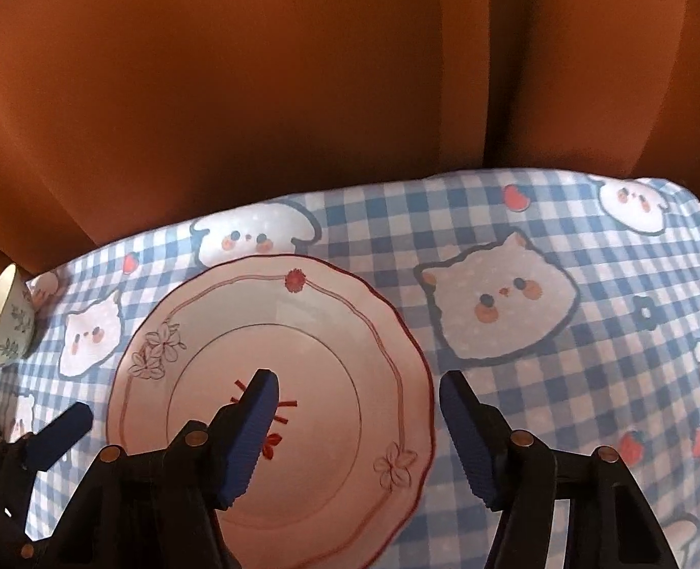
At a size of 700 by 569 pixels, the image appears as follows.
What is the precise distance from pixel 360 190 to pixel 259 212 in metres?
0.082

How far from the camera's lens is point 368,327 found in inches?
5.78

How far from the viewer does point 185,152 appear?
20.4 centimetres

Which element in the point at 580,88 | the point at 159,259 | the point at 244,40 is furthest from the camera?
the point at 159,259

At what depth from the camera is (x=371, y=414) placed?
0.136m

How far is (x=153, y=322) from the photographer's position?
0.163 m

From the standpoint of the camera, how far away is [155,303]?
0.705 feet

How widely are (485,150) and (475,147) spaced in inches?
0.98

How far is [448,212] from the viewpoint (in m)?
0.211

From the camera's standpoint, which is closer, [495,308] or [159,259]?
[495,308]

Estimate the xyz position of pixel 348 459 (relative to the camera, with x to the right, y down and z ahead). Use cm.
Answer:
(-0.1, 8.2, 13.1)

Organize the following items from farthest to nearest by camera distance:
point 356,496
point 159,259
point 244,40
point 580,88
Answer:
point 159,259, point 580,88, point 244,40, point 356,496

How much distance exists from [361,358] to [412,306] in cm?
5.2

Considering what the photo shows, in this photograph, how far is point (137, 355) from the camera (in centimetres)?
15.3

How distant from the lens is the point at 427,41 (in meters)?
0.139

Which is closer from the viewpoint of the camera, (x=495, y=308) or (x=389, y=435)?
(x=389, y=435)

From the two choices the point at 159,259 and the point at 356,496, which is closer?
the point at 356,496

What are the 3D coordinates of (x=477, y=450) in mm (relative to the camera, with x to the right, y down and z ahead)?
(36, 46, 73)

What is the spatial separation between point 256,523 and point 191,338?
0.112m

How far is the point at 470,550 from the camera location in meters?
0.101

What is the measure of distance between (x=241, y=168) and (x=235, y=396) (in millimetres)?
168

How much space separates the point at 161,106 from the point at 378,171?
6.79 inches

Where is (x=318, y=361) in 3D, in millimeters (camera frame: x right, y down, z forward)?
(-17, 40, 160)
